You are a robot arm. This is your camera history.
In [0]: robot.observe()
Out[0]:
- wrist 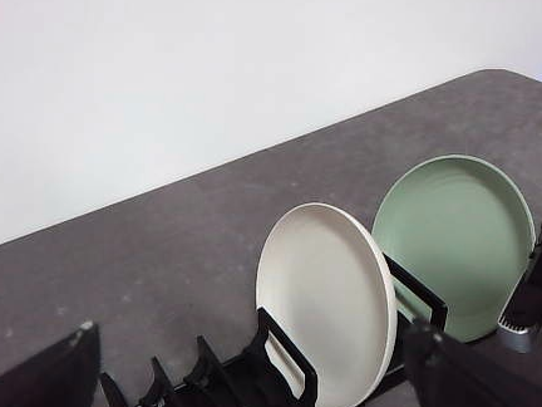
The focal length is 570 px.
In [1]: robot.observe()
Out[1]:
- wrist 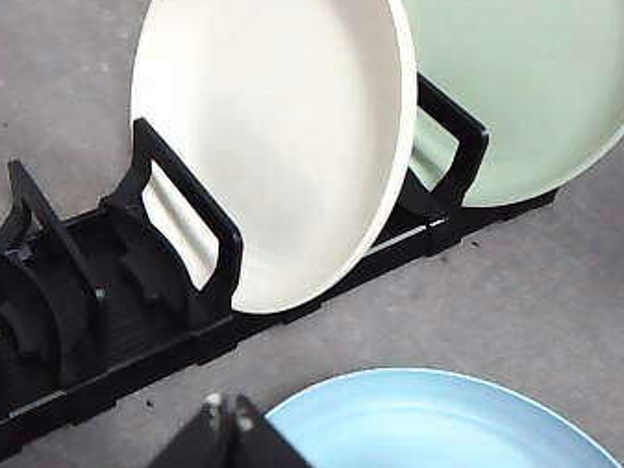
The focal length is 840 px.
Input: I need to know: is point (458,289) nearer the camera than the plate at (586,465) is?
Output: No.
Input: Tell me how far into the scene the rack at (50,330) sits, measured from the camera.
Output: 0.404 m.
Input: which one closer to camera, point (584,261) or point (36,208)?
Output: Point (36,208).
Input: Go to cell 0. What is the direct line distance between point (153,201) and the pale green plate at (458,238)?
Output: 0.477 m.
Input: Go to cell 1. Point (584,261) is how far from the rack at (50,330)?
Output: 0.302 m.
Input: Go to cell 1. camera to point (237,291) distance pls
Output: 0.422 m.
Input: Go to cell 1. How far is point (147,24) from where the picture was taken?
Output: 0.461 m.
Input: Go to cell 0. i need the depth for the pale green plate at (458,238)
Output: 0.617 m.
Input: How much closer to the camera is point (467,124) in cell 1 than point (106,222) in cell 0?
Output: 0.397 m.
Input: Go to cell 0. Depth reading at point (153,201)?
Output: 0.895 m.
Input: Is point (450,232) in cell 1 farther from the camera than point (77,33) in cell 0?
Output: No.
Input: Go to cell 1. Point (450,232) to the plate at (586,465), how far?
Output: 0.153 m.
